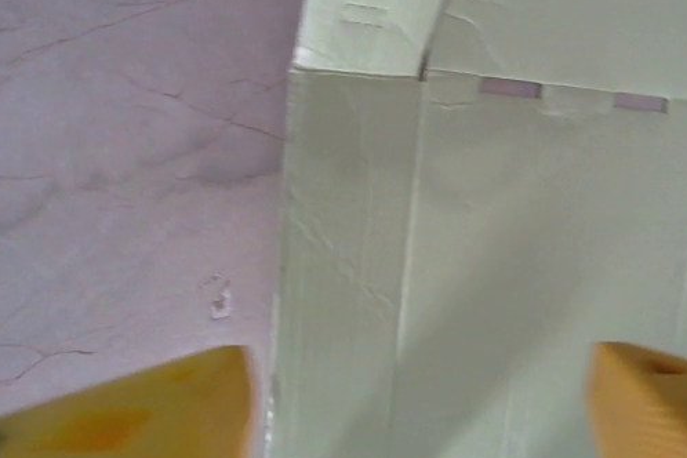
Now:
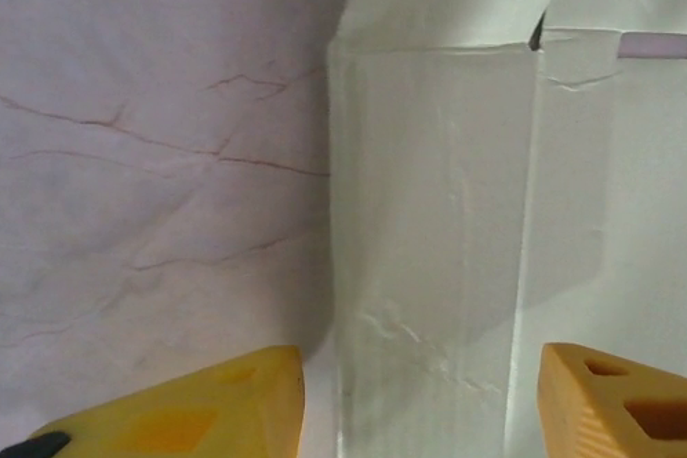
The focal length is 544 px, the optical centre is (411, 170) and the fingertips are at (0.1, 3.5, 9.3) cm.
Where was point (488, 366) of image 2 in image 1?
[384, 283]
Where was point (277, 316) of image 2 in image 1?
[253, 221]
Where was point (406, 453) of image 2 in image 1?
[320, 327]
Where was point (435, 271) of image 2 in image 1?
[349, 210]
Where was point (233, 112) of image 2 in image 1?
[240, 98]
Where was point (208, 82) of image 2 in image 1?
[229, 80]
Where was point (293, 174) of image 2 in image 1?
[269, 137]
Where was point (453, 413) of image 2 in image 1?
[356, 309]
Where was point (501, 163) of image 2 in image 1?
[396, 148]
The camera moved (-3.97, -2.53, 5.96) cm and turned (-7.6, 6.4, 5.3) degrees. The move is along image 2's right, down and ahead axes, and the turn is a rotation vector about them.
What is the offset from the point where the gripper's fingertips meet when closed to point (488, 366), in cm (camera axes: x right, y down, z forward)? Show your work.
Same point in image 1: (384, 283)
Lens distortion: small
Corrected for the turn = (384, 283) rotated by (7.6, -6.4, -5.3) degrees = (331, 215)
Parallax in x = 331 - 488 = -157 px
Pixels from centre = 331 - 411 = -80 px
Depth = (focal length * move right - pixels from centre * move ahead) / parallax = (544 * (-3.97) - (-80) * 5.96) / (-157) = (-2159.68 - (-476.8)) / (-157) = -1682.88 / (-157) = 10.7 cm
Right of the camera = (x - centre x) * depth / focal length = (488 - 411) * 10.7 / 544 = 1.5 cm
Down from the camera = (y - centre y) * depth / focal length = (366 - 170) * 10.7 / 544 = 3.9 cm
From the fingertips = (right, down, depth) - fingertips = (1.5, 3.9, 10.7) - (0.1, 3.5, 9.3) = (1.4, 0.4, 1.4) cm
If I closed now, would that point be between the fingertips? maybe
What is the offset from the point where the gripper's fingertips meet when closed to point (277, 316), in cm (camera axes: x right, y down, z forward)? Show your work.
Same point in image 1: (253, 221)
Lens distortion: small
Corrected for the turn = (253, 221) rotated by (7.6, -6.4, -5.3) degrees = (188, 167)
Parallax in y = 167 - 316 = -149 px
Pixels from centre = 167 - 170 = -3 px
Depth = (focal length * move down - pixels from centre * move ahead) / parallax = (544 * (-2.53) - (-3) * 5.96) / (-149) = (-1376.32 - (-17.88)) / (-149) = -1358.44 / (-149) = 9.1 cm
Right of the camera = (x - centre x) * depth / focal length = (277 - 411) * 9.1 / 544 = -2.2 cm
Down from the camera = (y - centre y) * depth / focal length = (316 - 170) * 9.1 / 544 = 2.4 cm
From the fingertips = (right, down, depth) - fingertips = (-2.2, 2.4, 9.1) - (0.1, 3.5, 9.3) = (-2.3, -1.1, -0.2) cm
If I closed now, would that point be between the fingertips? maybe
